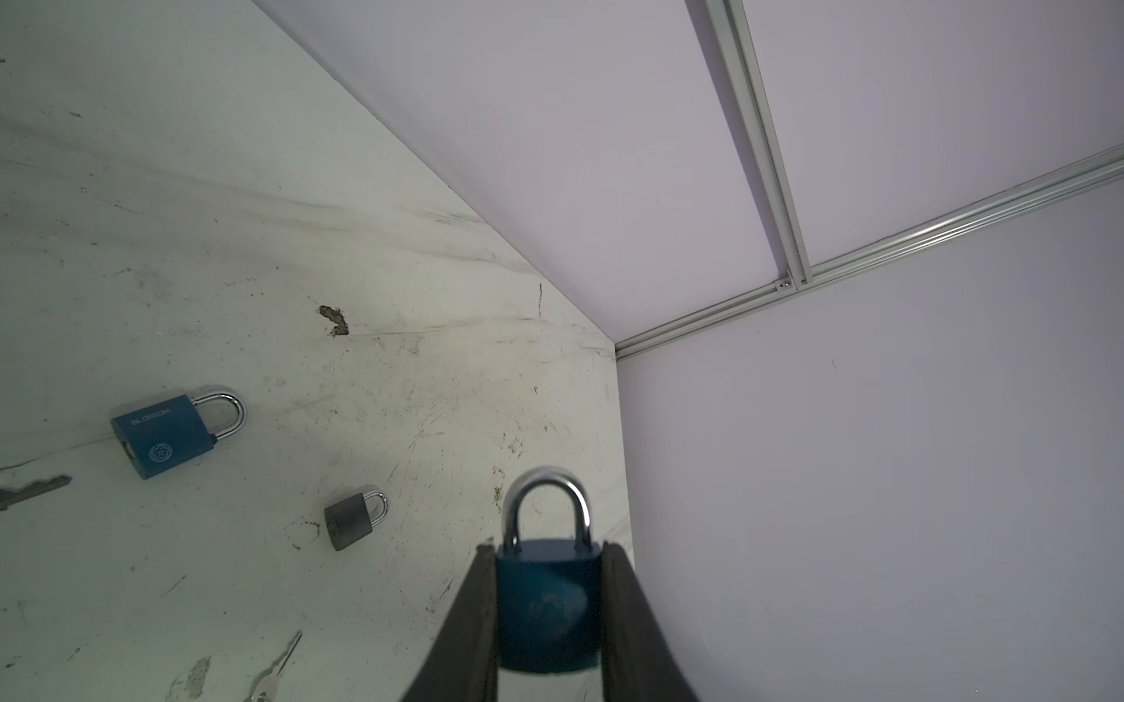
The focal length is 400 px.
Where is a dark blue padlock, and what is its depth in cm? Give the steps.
Position in the image: (165, 434)
Edges: (171, 399), (195, 456)
Size in pixels = √((195 − 171)² + (456 − 399)²) = 62 px
Real size ≈ 3.7 cm
Distance = focal length × real size ÷ size in pixels = 400 × 3.7 ÷ 62 = 23.9 cm
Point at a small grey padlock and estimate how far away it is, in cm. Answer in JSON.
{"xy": [349, 520], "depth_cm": 31.3}
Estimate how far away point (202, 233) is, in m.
0.302
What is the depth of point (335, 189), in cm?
41.2
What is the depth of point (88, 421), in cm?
22.6
